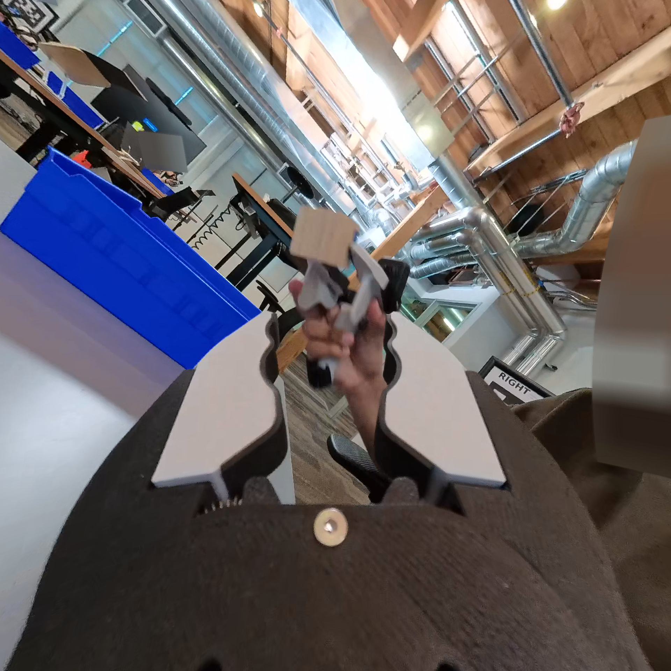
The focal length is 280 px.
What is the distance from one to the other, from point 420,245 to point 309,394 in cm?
276.8

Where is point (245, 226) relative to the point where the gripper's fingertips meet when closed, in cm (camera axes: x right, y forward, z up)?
(-73.5, 215.2, 87.9)

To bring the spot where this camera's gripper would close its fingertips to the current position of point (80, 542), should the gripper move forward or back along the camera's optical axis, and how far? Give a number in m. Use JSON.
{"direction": "back", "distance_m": 0.093}

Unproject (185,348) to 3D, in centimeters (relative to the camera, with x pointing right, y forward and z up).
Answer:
(-18.9, 35.5, -1.6)

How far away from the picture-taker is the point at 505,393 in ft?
2.931

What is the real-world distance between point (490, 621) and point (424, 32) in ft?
11.452

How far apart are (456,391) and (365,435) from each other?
31.3 cm

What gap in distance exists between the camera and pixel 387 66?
7.342 ft

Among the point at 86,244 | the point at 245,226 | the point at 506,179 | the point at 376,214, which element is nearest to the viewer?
the point at 86,244

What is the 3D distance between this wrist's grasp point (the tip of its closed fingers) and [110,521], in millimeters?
109

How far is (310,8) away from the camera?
7.152 ft

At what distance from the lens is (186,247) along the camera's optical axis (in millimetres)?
485

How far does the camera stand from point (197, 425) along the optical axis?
7.3cm

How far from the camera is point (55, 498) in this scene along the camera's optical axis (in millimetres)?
144

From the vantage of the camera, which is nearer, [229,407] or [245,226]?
[229,407]

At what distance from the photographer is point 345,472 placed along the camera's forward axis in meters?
2.799

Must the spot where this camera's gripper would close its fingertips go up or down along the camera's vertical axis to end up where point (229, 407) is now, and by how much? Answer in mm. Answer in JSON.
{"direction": "down", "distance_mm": 29}

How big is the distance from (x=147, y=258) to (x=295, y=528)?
361 millimetres

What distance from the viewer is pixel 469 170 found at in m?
2.863

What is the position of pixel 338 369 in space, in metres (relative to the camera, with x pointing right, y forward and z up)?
(0.003, 0.316, -0.038)

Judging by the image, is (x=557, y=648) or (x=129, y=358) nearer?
(x=557, y=648)

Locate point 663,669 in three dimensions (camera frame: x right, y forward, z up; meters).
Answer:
(0.207, 0.178, -0.211)

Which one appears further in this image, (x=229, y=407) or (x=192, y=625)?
(x=229, y=407)

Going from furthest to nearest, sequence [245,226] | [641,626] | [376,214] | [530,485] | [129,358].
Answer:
[376,214] > [245,226] > [129,358] > [641,626] > [530,485]

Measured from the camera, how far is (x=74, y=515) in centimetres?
5.5

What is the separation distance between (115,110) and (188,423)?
7186 millimetres

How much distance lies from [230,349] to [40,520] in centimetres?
13.5
